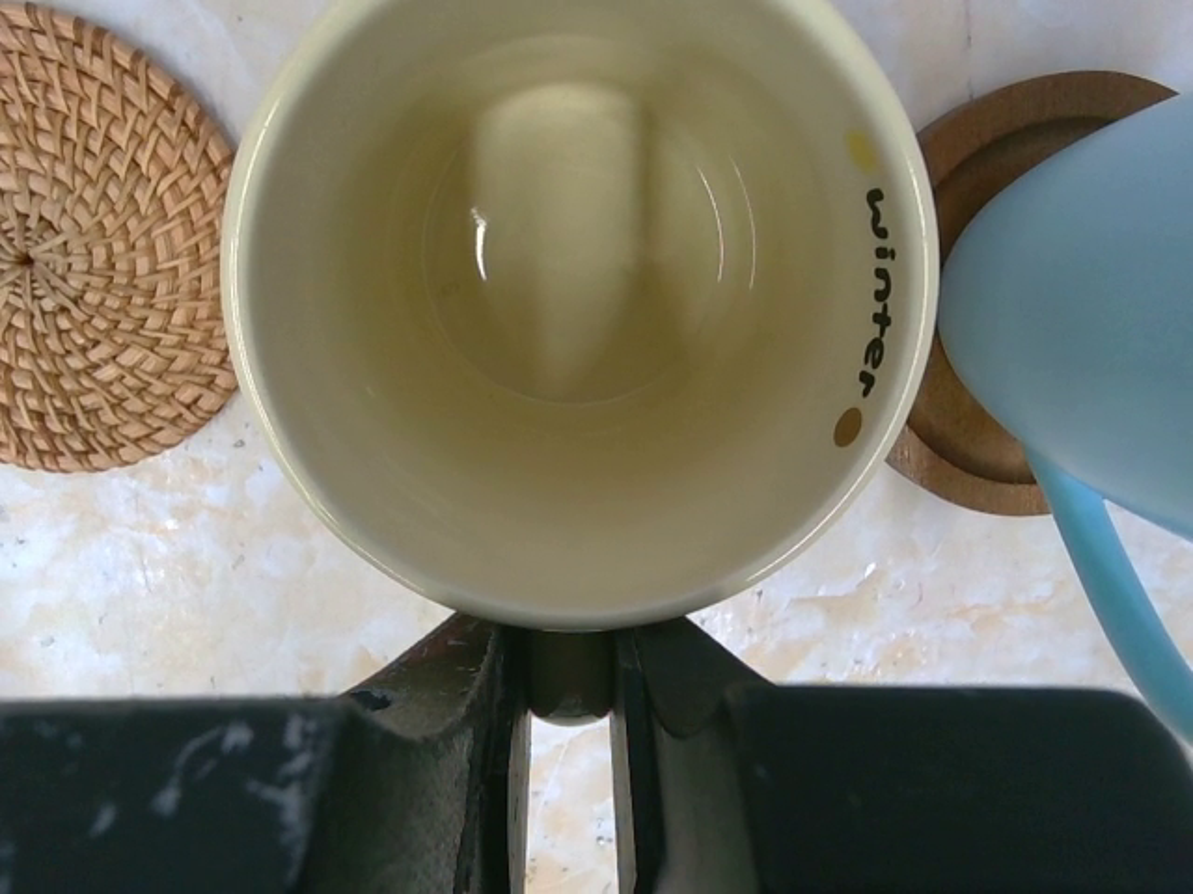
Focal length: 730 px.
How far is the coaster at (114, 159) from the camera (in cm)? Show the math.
Actual span: about 9.9 cm
Edge pixels: (117, 40), (117, 466)
Apparent span = 466 - 40 = 426 px
Distance = focal length * actual span / apparent span = 730 * 9.9 / 426 = 17.0 cm
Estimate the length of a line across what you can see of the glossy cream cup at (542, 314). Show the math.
Actual span: about 8.4 cm
Edge pixels: (226, 314), (932, 314)
Apparent span = 932 - 226 = 706 px
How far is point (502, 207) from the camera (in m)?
0.153
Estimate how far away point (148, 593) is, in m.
0.198
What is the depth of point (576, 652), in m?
0.108
